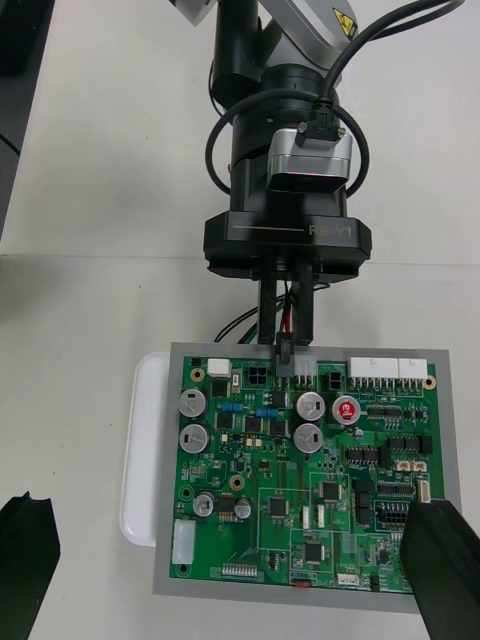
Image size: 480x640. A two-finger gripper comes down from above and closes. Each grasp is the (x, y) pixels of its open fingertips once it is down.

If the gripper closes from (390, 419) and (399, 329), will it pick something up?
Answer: Yes

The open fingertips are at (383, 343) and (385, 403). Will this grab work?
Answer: Yes

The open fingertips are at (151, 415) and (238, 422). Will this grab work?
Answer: No

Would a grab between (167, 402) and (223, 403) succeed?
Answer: Yes

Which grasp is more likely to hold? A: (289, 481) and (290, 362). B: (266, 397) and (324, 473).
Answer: B

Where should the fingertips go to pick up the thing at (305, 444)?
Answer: [[309, 363], [309, 482]]

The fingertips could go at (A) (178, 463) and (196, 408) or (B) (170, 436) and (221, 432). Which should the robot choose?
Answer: B

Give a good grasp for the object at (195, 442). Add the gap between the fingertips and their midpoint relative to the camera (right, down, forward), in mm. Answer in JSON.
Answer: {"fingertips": [[158, 441], [233, 438]], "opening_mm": 49, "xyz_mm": [-25, 77, 255]}

